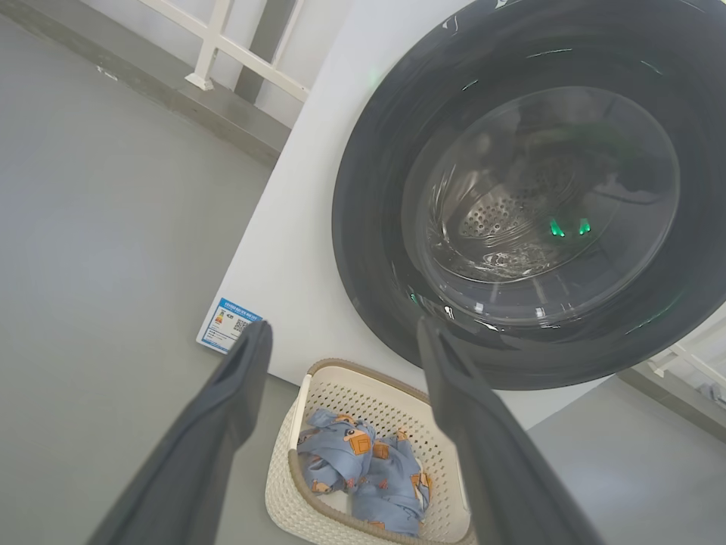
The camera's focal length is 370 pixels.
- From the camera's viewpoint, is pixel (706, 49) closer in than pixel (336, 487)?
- Yes
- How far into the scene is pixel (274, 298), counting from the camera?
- ~0.512 meters
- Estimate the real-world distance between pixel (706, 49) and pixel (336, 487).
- ~0.604 meters
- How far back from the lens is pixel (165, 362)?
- ~0.545 meters
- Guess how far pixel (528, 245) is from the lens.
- ~0.493 meters
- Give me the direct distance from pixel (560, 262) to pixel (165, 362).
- ~0.575 meters
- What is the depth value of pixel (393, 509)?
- ~0.504 meters
